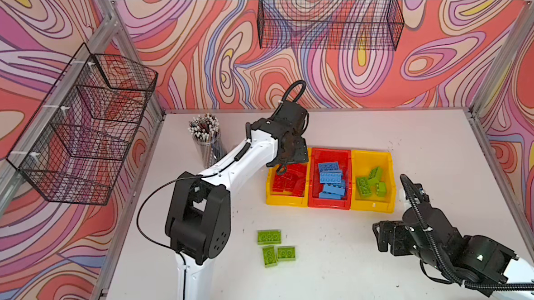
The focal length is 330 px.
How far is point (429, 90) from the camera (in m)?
1.239
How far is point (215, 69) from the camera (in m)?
1.153
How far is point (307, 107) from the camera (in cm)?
128.5
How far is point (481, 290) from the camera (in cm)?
53.7
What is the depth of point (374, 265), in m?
0.872
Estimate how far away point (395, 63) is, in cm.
114.8
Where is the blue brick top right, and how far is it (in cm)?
(330, 167), 105.0 cm
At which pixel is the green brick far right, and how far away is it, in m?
(364, 183), 1.013 m
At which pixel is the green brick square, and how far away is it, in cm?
(283, 253), 87.3 cm
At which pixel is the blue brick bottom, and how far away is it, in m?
(332, 190), 0.975 m
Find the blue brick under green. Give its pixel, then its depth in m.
(335, 179), 0.998 m
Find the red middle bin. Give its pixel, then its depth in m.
(319, 155), 1.065 m
